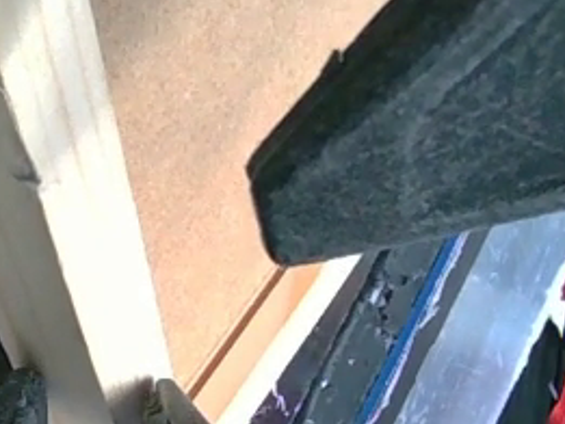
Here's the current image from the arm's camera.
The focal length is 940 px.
3D dist point [518, 27] to point [130, 295]	3 inches
distance between point [366, 96] and point [243, 379]	5 inches
depth at point [243, 379]	8 inches
depth to point [163, 20]	5 inches
point [130, 295]/point [314, 167] closer to camera	point [314, 167]
point [442, 50] camera range	3 inches
